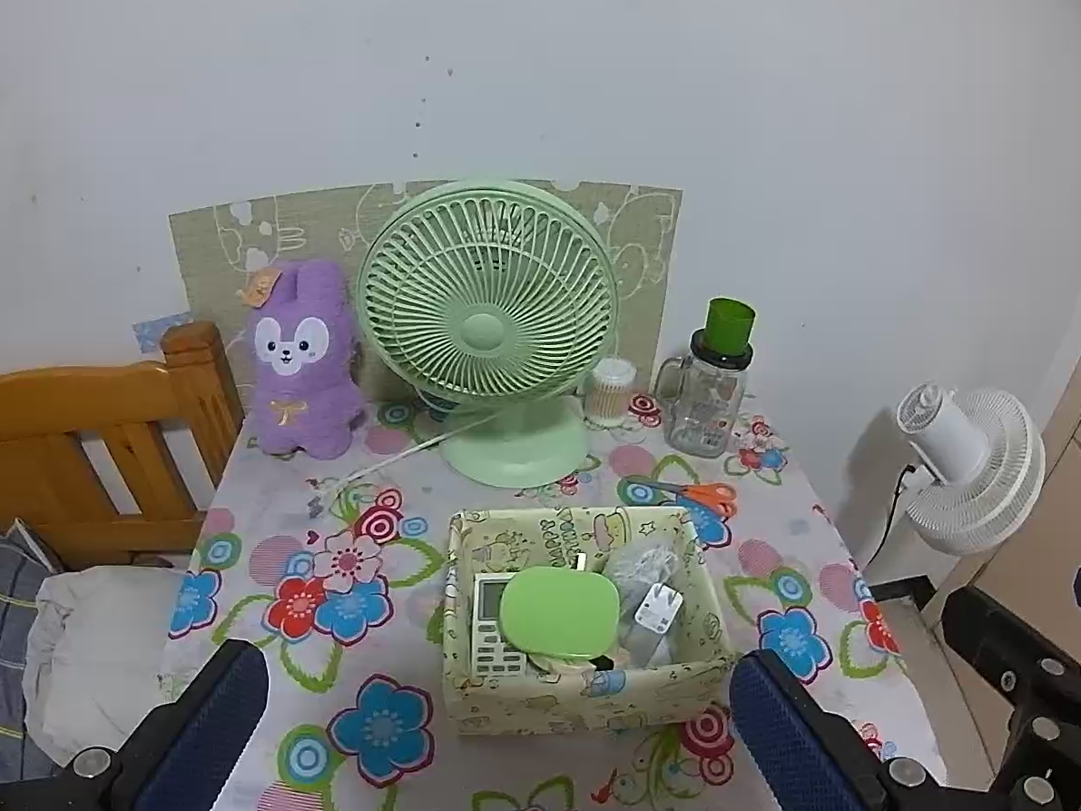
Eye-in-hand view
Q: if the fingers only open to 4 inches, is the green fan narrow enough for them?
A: Nope
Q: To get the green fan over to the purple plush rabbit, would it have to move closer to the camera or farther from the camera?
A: Farther
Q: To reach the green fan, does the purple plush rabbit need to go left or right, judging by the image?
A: Right
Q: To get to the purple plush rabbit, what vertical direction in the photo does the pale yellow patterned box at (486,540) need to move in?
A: Up
